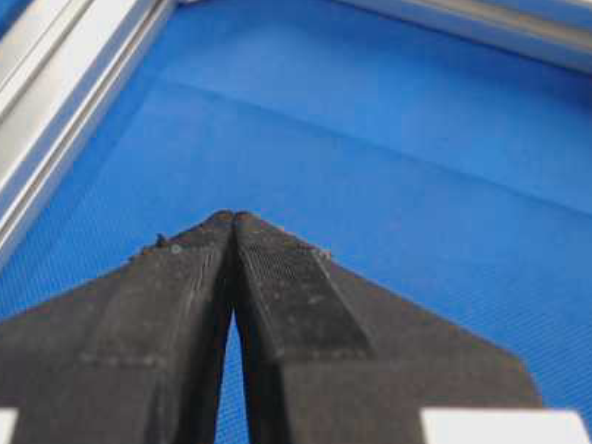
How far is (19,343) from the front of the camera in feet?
0.263

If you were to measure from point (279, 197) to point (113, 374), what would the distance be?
20.2cm

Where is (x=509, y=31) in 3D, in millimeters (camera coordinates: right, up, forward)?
(70, 63, 311)

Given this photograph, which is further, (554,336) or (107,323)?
(554,336)

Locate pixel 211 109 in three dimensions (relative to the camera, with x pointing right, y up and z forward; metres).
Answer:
(-0.026, 0.036, 0.293)

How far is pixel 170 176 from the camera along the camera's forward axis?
27.5 centimetres

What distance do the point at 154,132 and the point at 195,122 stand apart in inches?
0.53

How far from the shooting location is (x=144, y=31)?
30.2 cm

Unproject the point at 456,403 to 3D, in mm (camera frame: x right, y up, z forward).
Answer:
(12, -14, 72)

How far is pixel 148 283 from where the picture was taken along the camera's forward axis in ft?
0.332

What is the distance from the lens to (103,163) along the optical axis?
275 millimetres

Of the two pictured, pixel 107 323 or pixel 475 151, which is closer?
pixel 107 323

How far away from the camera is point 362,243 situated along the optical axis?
26.7 cm

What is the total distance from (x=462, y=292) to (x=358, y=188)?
4.4cm

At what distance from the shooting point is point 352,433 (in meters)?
0.068

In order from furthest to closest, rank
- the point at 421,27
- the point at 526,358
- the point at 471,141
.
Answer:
the point at 421,27 → the point at 471,141 → the point at 526,358

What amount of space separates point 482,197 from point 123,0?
0.125 m

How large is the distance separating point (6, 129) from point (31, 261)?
38 millimetres

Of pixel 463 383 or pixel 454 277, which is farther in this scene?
pixel 454 277

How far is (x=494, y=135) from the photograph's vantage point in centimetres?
29.7

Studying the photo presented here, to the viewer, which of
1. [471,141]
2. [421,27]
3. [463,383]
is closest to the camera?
[463,383]

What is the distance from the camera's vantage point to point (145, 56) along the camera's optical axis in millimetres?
304

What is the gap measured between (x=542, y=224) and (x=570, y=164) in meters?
0.027
